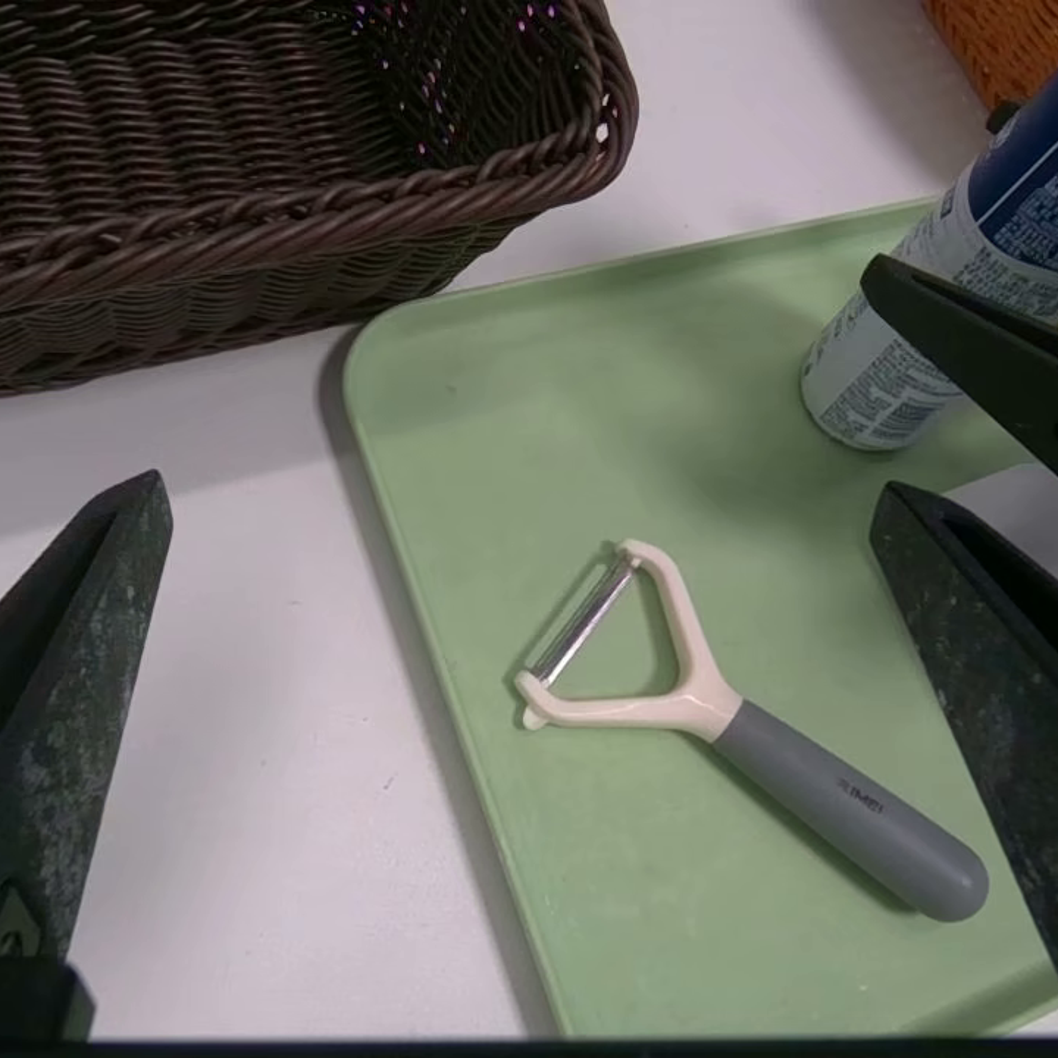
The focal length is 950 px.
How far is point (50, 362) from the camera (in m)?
0.291
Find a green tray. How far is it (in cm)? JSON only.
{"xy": [572, 401], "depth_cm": 33.1}
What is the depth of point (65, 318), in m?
0.251
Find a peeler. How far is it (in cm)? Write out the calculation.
Location: (860, 817)
Endpoints: (570, 621), (957, 920)
Apparent size = √((957 - 570)² + (920 - 621)²) = 489 px
Physical size ≈ 13.6 cm
Distance from the camera = focal length · physical size / apparent size = 950 · 13.6 / 489 = 26.4 cm
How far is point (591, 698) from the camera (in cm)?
28.9
